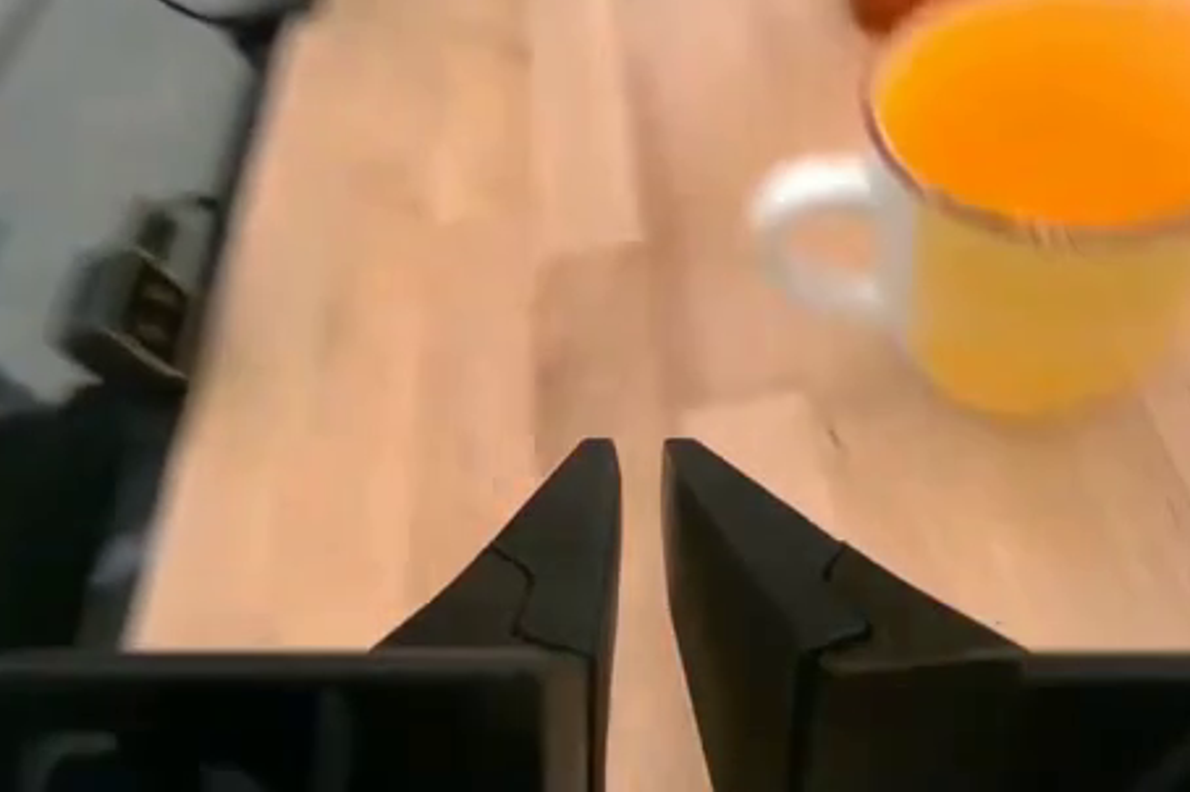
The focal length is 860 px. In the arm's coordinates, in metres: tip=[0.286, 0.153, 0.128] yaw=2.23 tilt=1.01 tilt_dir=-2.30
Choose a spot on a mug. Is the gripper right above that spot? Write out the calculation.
Mug: at (1081, 179)
Going straight down, the gripper lands at: (761, 710)
Error right in the picture ≈ 0.100 m
Error up in the picture ≈ 0.110 m
Picture right, in the arm's axes = (cos(yaw), sin(yaw)) = (cos(2.23), sin(2.23)) = (-0.612, 0.790)
Picture up, in the arm's axes = (-sin(yaw), cos(yaw)) = (-0.790, -0.612)
Move = error right * picture right + error up * picture up = 0.100 * (-0.612, 0.790) + 0.110 * (-0.790, -0.612) = (-0.148, 0.012) m
Goal = tip + move = (0.286, 0.153) + (-0.148, 0.012) = (0.138, 0.165) m
Length of the move = sqrt((-0.148)^2 + 0.012^2) = 0.148 m
Lined up (within 0.02 m)? 0.148 >= 0.02, so no
